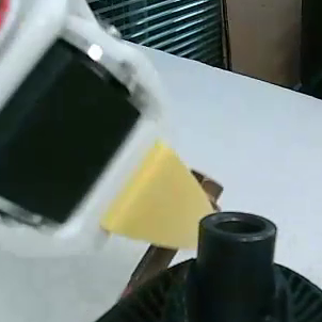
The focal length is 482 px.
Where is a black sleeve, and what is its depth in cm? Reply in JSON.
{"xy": [237, 253], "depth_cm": 11.4}
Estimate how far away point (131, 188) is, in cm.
12.0
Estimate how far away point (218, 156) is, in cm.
38.3
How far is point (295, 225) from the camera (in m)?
0.318
